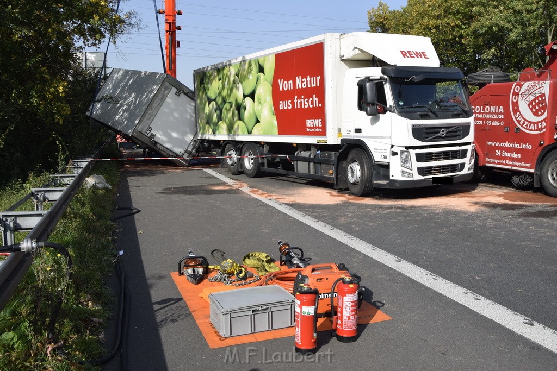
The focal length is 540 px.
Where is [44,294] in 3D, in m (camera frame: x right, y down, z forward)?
(-1.80, 0.84, 4.11)

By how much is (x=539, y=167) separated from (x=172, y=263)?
8741 mm

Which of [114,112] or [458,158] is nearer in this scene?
[458,158]

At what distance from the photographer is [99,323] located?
16.1 feet

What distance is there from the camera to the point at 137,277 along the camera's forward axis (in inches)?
255

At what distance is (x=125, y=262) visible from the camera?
7.15 meters

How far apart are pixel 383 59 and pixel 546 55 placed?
172 inches

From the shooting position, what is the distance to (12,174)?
1330 cm

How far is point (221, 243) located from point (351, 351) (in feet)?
13.3

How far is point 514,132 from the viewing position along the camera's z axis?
12.5 meters

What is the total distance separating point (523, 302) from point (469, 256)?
174 cm

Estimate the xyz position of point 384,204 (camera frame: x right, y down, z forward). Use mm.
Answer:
(2258, 404, 11375)

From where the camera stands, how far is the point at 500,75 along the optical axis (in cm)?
1347

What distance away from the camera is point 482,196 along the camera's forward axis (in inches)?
476

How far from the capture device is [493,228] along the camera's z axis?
8.67 metres

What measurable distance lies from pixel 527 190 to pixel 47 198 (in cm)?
1063

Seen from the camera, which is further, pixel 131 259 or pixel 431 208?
pixel 431 208

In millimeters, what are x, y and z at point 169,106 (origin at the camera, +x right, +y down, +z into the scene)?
(-4000, -2928, 19750)

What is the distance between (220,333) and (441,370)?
186cm

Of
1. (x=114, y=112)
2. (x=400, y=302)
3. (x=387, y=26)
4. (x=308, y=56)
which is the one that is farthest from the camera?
(x=387, y=26)

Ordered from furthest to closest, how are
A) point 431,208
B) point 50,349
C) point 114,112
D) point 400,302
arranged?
point 114,112, point 431,208, point 400,302, point 50,349

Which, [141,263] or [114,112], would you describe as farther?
[114,112]

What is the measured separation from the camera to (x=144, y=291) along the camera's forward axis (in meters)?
5.93
